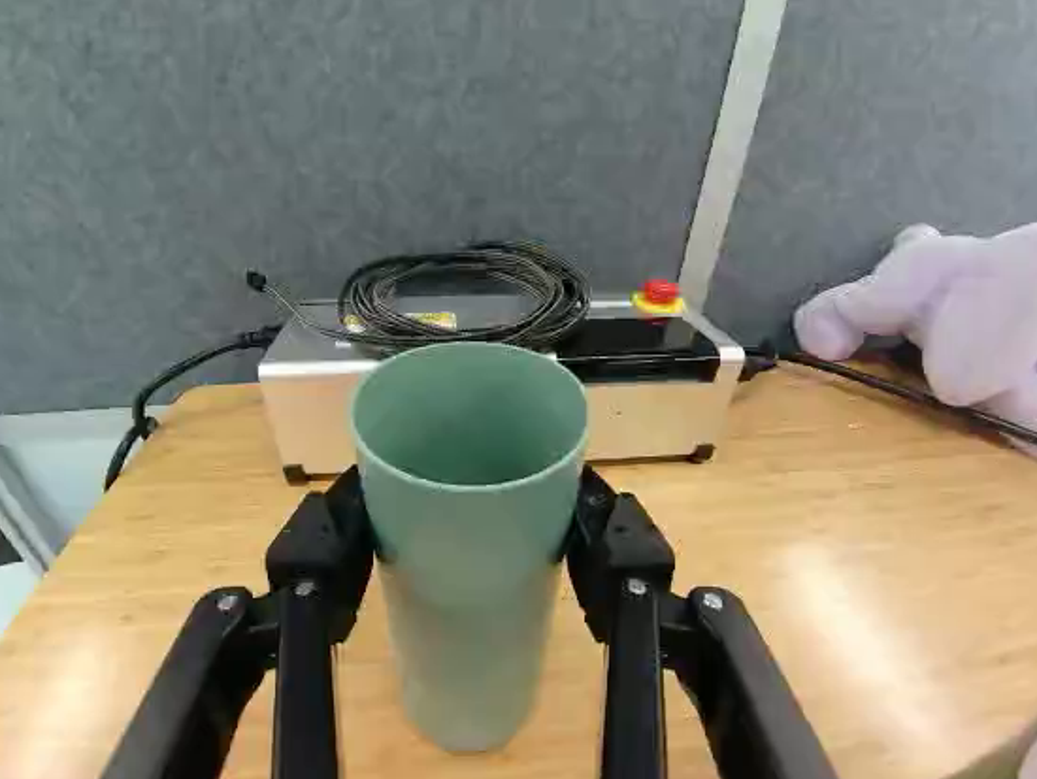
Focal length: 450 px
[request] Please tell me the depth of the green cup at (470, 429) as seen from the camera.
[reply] 7.2 inches
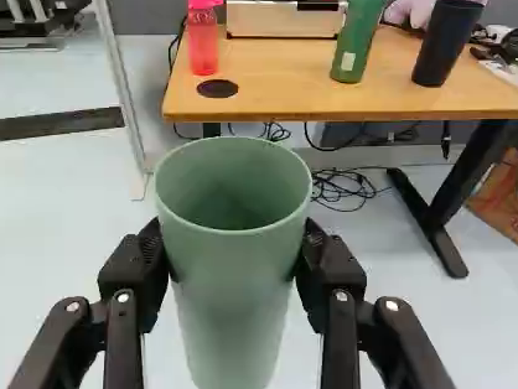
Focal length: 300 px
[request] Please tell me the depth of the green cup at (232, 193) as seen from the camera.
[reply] 7.2 inches
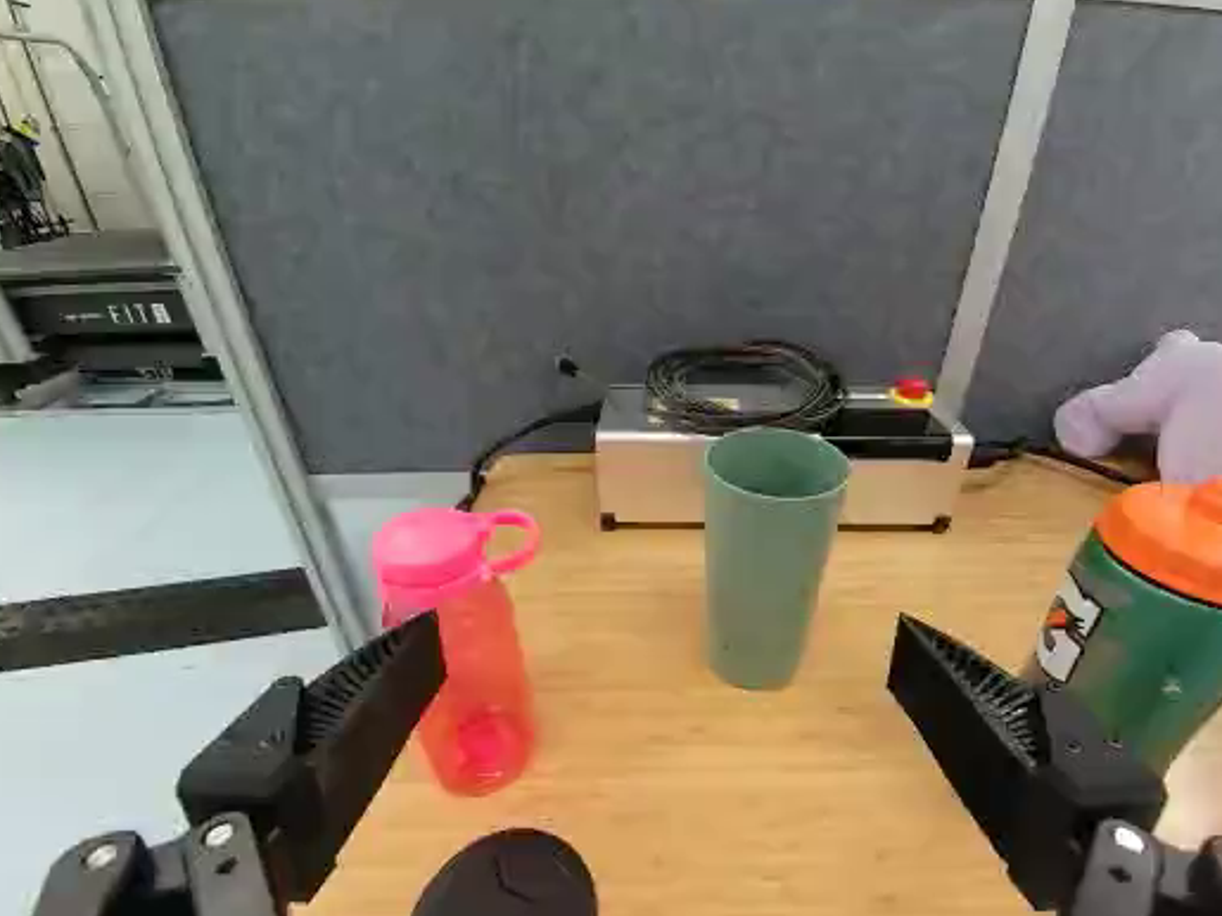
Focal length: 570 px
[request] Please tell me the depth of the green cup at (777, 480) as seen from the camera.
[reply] 15.2 inches
